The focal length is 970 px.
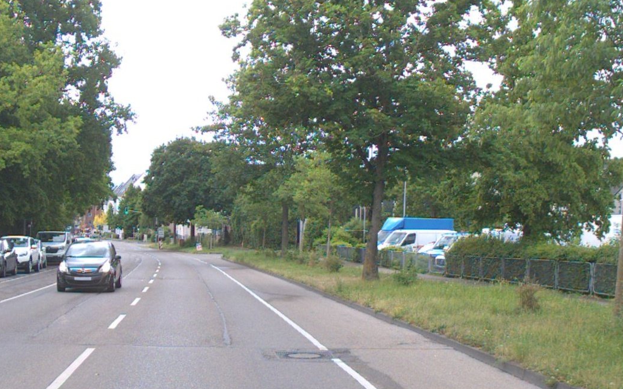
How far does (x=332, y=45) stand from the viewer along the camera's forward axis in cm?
2825

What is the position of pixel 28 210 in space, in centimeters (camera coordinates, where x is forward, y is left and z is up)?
(6049, 1803, -94)

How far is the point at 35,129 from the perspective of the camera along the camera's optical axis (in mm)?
58876

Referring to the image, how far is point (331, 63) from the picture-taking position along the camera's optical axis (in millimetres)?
29758

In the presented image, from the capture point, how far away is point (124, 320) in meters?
18.0

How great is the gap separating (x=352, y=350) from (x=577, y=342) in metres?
3.20

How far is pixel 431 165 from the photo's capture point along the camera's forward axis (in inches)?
1345

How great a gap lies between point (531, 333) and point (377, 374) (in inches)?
134

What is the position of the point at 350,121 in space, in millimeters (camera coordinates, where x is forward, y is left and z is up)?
(28316, -1127, 2021)

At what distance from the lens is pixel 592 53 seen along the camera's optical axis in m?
13.0

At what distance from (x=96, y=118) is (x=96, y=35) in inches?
223

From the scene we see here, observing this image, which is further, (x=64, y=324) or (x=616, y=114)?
(x=64, y=324)

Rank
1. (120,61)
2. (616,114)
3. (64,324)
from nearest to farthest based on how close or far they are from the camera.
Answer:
1. (616,114)
2. (64,324)
3. (120,61)

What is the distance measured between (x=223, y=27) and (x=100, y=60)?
4034 centimetres

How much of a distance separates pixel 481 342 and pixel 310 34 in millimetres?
19643

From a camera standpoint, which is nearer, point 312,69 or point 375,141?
point 312,69

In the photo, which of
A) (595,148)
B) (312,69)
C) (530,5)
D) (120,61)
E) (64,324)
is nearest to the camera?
(530,5)

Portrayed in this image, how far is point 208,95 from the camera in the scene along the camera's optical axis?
57311mm

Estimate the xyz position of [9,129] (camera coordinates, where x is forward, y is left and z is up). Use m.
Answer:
(48.12, 15.28, 3.13)

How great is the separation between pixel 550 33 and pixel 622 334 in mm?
4250

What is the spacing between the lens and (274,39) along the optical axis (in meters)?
28.5

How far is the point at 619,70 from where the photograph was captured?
1466 centimetres

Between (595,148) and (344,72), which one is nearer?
(344,72)
